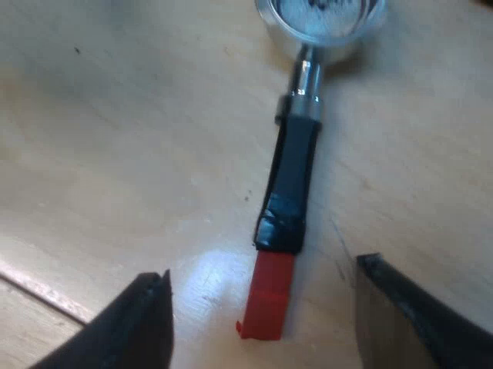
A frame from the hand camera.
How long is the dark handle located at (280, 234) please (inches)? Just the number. 2.8
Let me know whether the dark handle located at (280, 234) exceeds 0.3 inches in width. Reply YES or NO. YES
